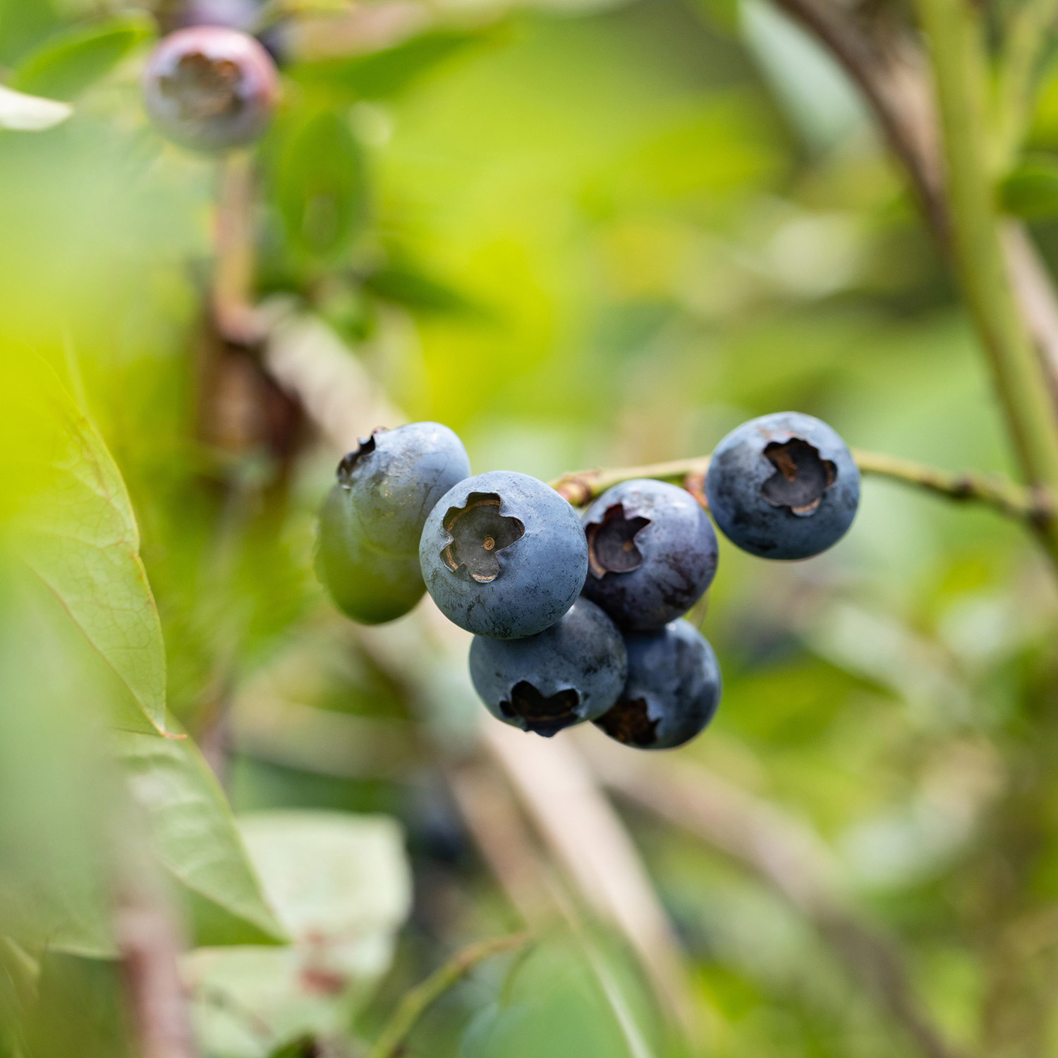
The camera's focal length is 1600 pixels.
Along the viewing direction, how far away is the blueberry @ (503, 556) in inches? Tell me briefly.

Estimated at 6 inches.

Compute the depth of the blueberry calyx crown @ (478, 537) in camera coordinates. Use inches. Tell me briefly.

Depth: 6 inches.

the blueberry @ (503, 556) broader than 1 inch
Reply YES or NO.

NO

